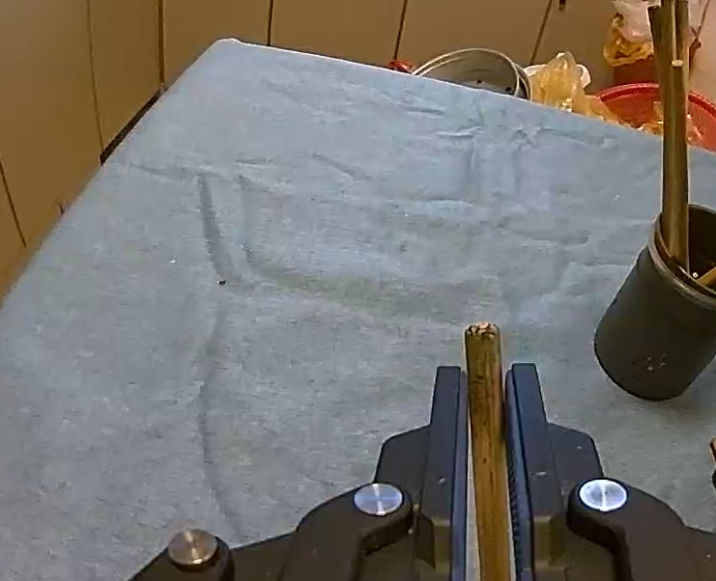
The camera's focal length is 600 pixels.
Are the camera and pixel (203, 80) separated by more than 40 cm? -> yes
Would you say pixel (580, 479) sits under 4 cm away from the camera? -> no
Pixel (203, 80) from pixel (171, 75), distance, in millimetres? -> 1308
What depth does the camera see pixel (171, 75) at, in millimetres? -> 1661
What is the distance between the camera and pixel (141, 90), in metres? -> 1.554
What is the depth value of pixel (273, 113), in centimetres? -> 49.1
